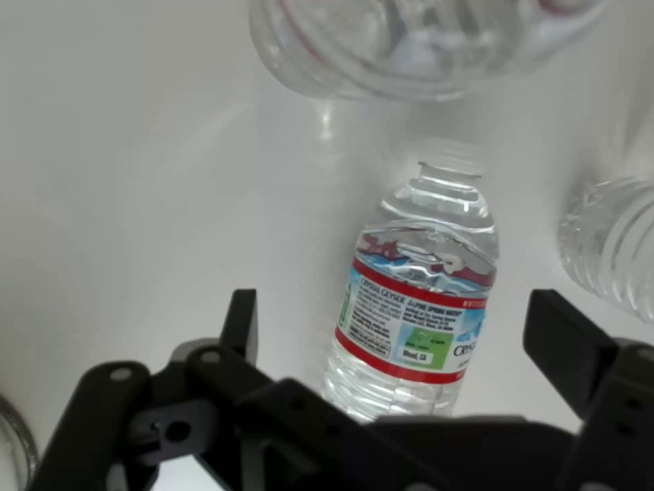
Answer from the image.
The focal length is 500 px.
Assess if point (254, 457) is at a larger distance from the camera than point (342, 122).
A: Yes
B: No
B
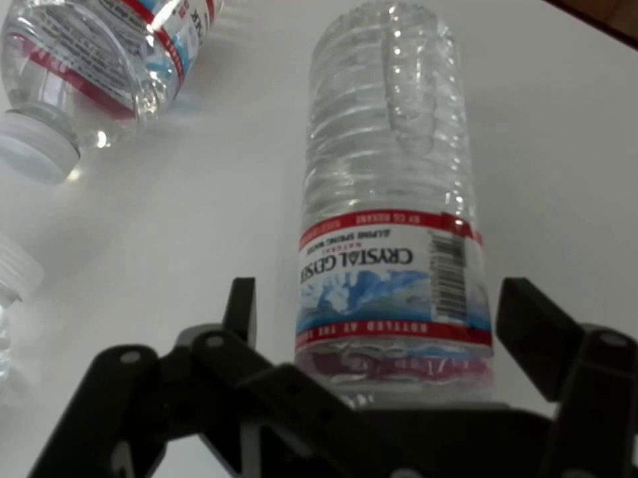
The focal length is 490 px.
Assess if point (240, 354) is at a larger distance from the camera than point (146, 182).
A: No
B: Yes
A
